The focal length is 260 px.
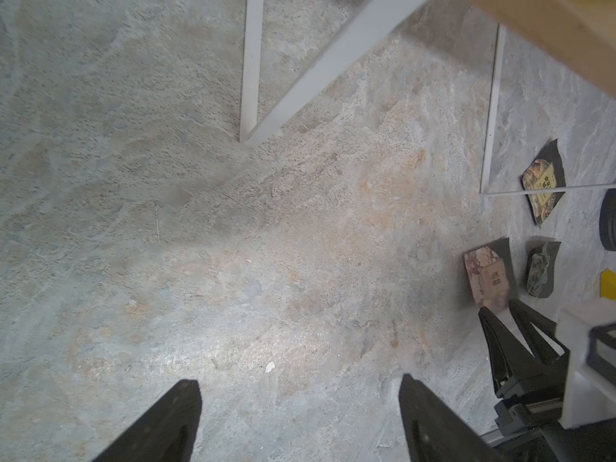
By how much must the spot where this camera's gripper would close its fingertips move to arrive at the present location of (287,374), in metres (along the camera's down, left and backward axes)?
(0.060, 0.016, -0.121)

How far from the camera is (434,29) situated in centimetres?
26.1

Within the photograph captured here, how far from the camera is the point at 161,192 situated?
0.550ft

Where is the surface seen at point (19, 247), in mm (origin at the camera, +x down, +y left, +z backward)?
(8, 160, -139)

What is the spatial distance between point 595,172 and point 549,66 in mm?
199

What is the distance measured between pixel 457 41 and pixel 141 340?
378mm

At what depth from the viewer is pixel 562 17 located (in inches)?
2.70

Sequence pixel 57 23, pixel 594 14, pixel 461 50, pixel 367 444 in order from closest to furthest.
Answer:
1. pixel 594 14
2. pixel 57 23
3. pixel 367 444
4. pixel 461 50

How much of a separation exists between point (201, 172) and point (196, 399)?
133 mm

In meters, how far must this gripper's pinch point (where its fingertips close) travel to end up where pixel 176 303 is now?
0.120

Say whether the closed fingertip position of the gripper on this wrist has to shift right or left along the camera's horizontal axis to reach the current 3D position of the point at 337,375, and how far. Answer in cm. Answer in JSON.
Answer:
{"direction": "right", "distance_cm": 2.9}

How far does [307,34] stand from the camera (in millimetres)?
206

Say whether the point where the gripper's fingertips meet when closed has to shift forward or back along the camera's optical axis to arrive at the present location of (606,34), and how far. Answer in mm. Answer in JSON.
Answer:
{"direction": "back", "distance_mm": 19}

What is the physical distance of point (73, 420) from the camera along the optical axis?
15.2 centimetres

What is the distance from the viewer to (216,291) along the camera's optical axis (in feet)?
0.609

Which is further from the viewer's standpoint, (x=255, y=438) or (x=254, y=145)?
(x=255, y=438)

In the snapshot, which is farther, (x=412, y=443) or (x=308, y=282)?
(x=308, y=282)

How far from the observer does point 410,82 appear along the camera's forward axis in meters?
0.252

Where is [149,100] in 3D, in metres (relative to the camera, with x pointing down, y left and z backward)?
(-0.076, 0.099, -0.163)

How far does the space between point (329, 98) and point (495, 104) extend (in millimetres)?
221

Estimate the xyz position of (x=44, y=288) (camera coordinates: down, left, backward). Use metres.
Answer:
(0.031, 0.152, -0.144)

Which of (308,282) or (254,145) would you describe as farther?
(308,282)

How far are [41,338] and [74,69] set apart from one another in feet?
0.479

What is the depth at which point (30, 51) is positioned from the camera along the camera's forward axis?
0.139 m

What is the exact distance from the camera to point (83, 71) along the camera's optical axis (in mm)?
149

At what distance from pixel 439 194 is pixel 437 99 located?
8.9 centimetres

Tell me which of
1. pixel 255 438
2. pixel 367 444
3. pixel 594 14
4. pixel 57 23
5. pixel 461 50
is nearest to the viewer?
pixel 594 14
